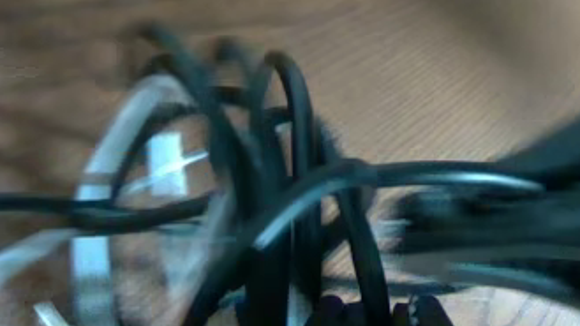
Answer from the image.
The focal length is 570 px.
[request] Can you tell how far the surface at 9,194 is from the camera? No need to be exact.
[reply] 21 cm or so.
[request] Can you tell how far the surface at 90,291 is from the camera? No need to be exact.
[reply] 22 cm or so.
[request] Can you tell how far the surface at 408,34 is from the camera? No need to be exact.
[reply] 36 cm or so.
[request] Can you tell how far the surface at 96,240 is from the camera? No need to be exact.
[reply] 22 cm or so.
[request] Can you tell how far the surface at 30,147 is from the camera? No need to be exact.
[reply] 22 cm or so.
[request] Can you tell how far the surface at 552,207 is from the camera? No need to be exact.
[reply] 12 cm or so.
